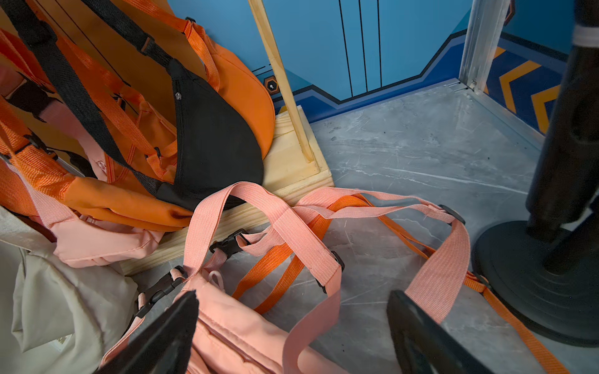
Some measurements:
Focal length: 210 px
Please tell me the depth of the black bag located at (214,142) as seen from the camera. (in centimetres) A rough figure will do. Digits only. 41
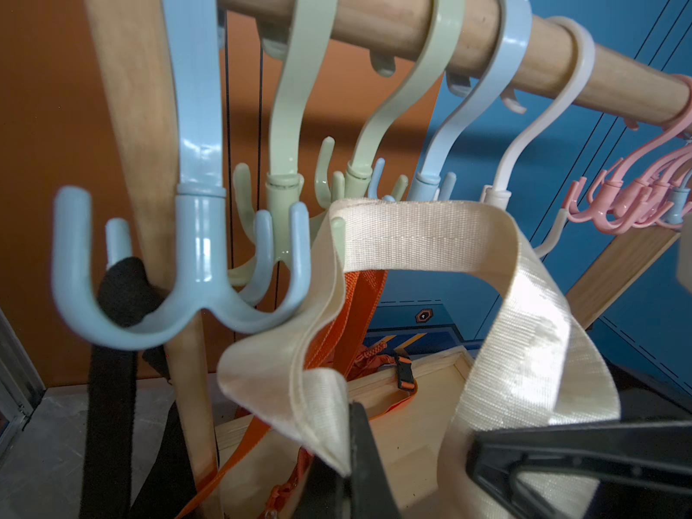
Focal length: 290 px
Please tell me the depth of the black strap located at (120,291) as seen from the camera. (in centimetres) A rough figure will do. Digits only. 10
